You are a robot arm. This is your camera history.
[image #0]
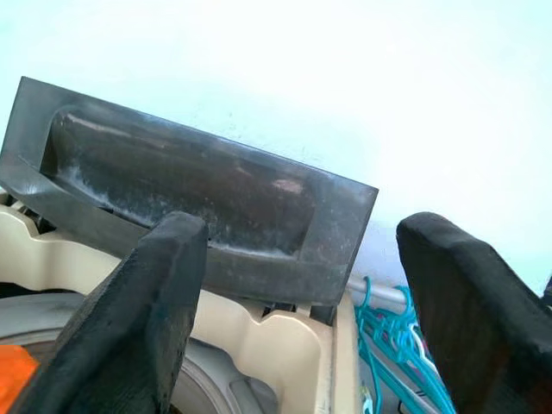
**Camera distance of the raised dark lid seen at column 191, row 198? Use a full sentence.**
The distance from the camera to the raised dark lid seen at column 191, row 198 is 37.4 centimeters.

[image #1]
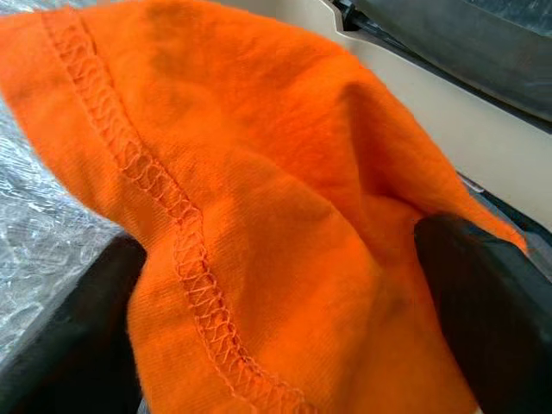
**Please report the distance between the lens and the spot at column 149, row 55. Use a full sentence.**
The distance from the camera to the spot at column 149, row 55 is 7.0 centimeters.

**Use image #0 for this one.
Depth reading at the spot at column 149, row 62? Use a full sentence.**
The range from the camera to the spot at column 149, row 62 is 52.7 centimeters.

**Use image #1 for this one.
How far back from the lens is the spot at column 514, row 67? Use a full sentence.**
The scene depth at the spot at column 514, row 67 is 26.1 centimeters.

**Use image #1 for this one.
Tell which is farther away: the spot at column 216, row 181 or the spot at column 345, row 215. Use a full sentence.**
Comparing the spot at column 345, row 215 and the spot at column 216, row 181, the more distant object is the spot at column 345, row 215.

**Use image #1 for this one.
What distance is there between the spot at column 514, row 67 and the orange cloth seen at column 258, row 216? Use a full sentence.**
The distance separating the spot at column 514, row 67 and the orange cloth seen at column 258, row 216 is roughly 28.8 centimeters.

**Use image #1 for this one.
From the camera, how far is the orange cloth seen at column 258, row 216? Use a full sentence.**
The orange cloth seen at column 258, row 216 is at a depth of 6.6 centimeters.

